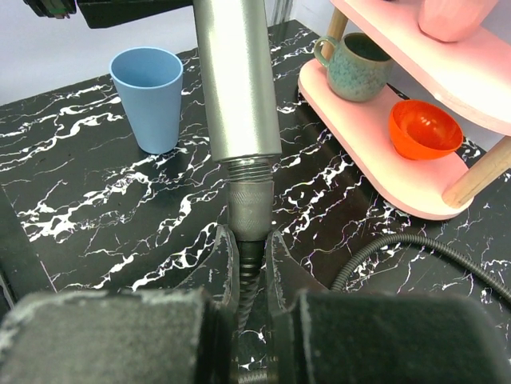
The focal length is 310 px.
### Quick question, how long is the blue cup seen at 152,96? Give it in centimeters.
13.9 cm

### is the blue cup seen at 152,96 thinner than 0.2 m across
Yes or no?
yes

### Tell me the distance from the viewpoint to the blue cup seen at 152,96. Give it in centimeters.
37.1 cm

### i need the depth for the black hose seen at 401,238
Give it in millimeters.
433 mm

